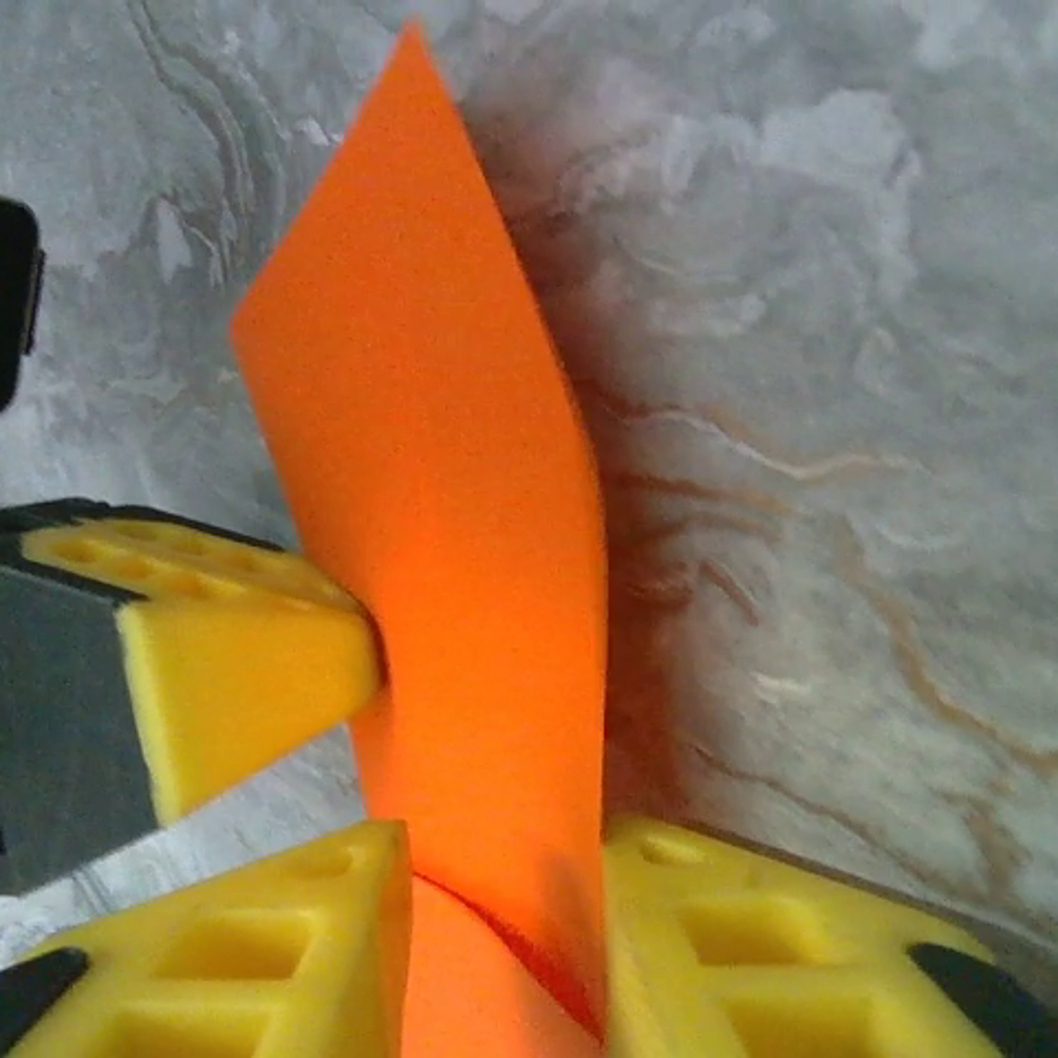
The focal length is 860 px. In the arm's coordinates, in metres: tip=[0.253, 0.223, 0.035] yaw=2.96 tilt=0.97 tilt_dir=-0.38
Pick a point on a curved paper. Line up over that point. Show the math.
Curved paper: at (444, 508)
Where the gripper would land: (635, 791)
Gap right in the picture ≈ -0.028 m
Gap up in the picture ≈ 0.031 m
Picture right, in the arm's axes = (cos(yaw), sin(yaw)) = (cos(2.96), sin(2.96)) = (-0.984, 0.181)
Picture up, in the arm's axes = (-sin(yaw), cos(yaw)) = (-0.181, -0.984)
Move = gap right × picture right + gap up × picture up = -0.028 × (-0.984, 0.181) + 0.031 × (-0.181, -0.984) = (0.022, -0.036) m
Goal = tip + move = (0.253, 0.223) + (0.022, -0.036) = (0.275, 0.187) m
Length of the move = √(0.022² + (-0.036)²) = 0.042 m
Lined up before moving (within 0.02 m)? 0.042 ≥ 0.02, so no
